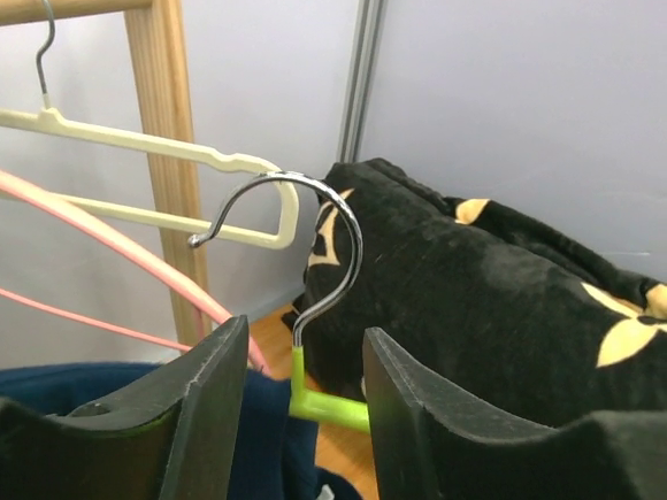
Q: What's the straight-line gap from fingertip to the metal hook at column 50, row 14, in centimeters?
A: 24.4 cm
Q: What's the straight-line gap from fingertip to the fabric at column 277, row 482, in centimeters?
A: 7.0 cm
